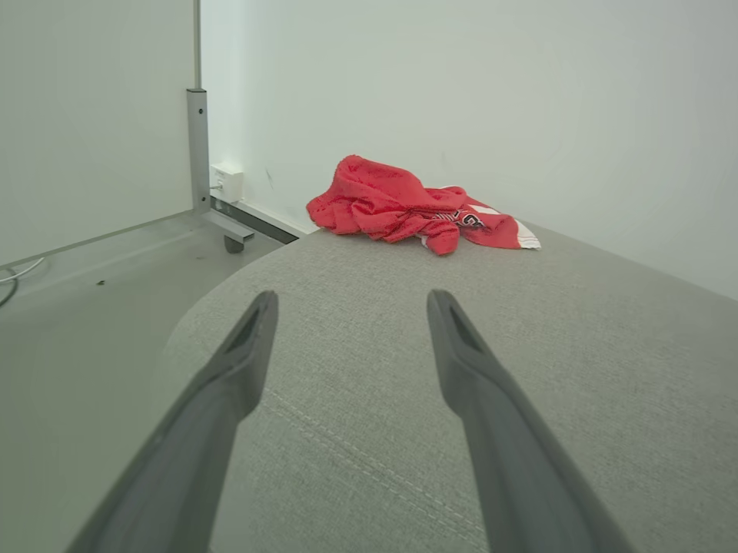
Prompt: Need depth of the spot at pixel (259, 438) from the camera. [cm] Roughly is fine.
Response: 24 cm

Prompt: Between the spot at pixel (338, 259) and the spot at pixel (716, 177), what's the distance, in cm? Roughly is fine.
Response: 62 cm

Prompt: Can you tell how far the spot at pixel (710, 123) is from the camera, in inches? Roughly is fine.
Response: 23 in

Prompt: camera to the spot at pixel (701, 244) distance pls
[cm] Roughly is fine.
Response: 63 cm

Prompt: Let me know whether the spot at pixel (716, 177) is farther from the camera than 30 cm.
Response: yes

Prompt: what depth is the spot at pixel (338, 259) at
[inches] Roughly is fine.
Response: 15 in

